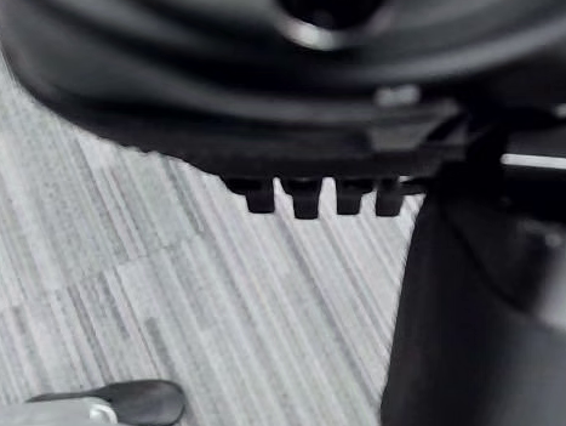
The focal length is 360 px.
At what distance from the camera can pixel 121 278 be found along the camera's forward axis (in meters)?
0.541

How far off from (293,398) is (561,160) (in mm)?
557

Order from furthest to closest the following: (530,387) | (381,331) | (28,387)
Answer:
(381,331) > (28,387) > (530,387)

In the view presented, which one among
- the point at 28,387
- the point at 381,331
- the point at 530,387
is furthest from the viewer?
the point at 381,331

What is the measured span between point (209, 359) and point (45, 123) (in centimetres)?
42.6

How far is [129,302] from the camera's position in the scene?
0.532 m

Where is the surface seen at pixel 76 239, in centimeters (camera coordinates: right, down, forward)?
(-28.7, 4.1, 55.0)

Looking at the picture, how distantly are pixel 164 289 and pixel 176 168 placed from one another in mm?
191

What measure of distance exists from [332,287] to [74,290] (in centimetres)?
37.0

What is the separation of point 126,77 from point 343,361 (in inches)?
22.69

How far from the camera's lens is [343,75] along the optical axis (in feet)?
0.145

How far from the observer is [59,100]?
5.2cm

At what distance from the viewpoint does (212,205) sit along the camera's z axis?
59.5 centimetres

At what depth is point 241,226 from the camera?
593 mm

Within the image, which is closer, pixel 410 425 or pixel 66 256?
pixel 410 425

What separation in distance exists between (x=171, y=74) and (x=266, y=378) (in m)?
0.549

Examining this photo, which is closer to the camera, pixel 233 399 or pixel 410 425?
pixel 410 425

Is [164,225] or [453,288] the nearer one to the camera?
[453,288]

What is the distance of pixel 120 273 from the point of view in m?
0.543

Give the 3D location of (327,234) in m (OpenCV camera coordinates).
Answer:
(0.078, 0.040, 0.615)

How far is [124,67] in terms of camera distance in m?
0.045

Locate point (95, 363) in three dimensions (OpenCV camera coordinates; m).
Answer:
(-0.247, 0.202, 0.503)

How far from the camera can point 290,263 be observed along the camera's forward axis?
58.7 centimetres
